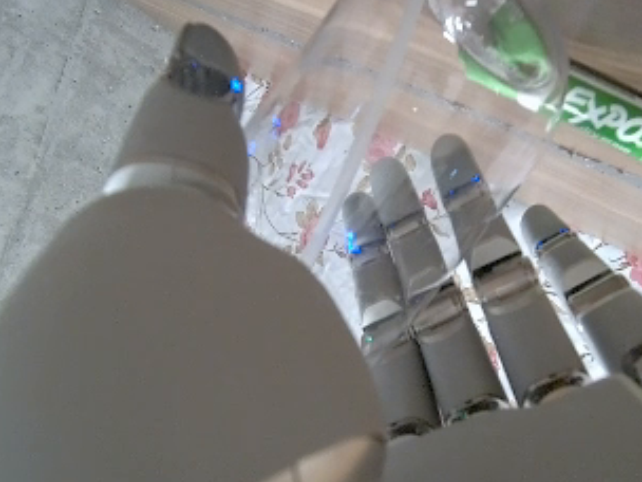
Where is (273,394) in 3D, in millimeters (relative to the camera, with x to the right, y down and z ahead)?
(-5, 15, 49)

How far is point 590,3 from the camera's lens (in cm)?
13.8

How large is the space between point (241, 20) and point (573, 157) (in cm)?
30.4

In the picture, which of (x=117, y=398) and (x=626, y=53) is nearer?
(x=117, y=398)

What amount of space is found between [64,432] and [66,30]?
0.831 meters

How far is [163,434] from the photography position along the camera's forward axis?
0.148ft

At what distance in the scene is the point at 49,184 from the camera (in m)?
0.826

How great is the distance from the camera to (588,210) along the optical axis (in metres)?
0.377

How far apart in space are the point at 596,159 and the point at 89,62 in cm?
75.4

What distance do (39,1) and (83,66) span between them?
0.286ft

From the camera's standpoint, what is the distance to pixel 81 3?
758mm

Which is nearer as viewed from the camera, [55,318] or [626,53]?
[55,318]

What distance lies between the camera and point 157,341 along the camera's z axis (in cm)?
5.1

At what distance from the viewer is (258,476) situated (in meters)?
0.043

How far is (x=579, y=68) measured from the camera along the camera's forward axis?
0.171 meters

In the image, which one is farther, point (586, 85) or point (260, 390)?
point (586, 85)

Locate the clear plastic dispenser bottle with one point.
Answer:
(410, 39)

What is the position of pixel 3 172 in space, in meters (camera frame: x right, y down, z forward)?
(-0.452, -0.083, 0.777)
